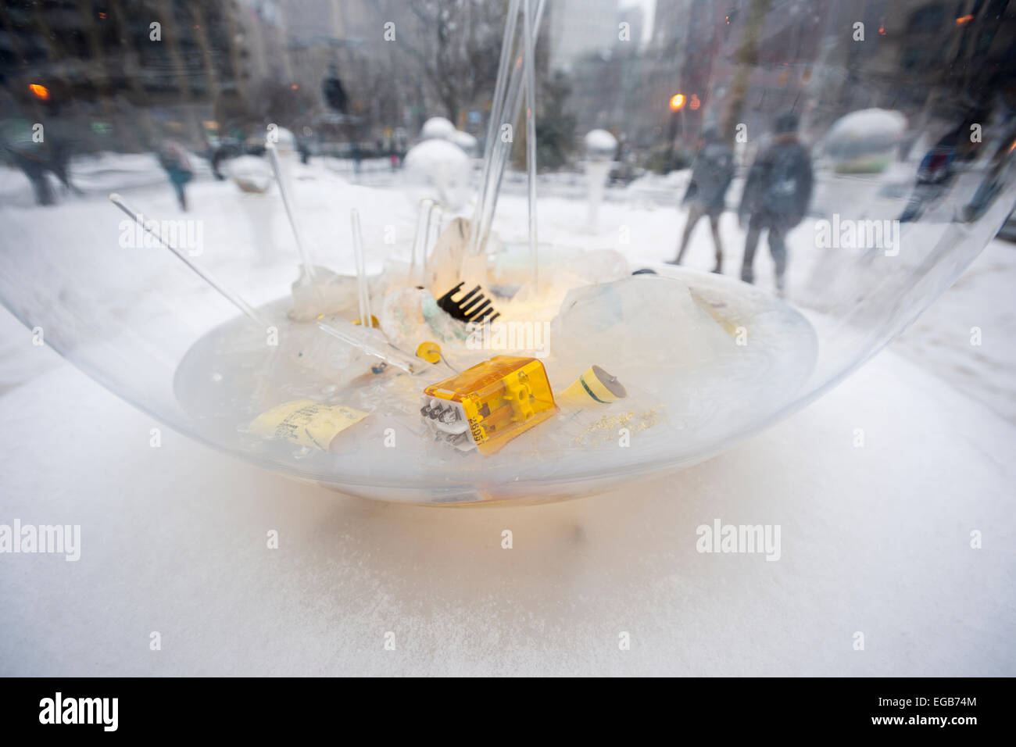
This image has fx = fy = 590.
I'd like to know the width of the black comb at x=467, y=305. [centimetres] Measured across, the black comb at x=467, y=305 comes to 5.2 centimetres.
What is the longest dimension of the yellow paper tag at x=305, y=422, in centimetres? The maximum extent of the yellow paper tag at x=305, y=422 is roughly 12.4 centimetres.
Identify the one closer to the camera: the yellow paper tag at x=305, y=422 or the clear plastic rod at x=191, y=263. Between the clear plastic rod at x=191, y=263 and the yellow paper tag at x=305, y=422, the nearer to the camera turns out to be the yellow paper tag.
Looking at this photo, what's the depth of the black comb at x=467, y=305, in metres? The depth of the black comb at x=467, y=305 is 0.842 metres.
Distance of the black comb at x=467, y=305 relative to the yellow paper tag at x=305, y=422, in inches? From the yellow paper tag at x=305, y=422 to the black comb at x=467, y=305 it is 12.3 inches.
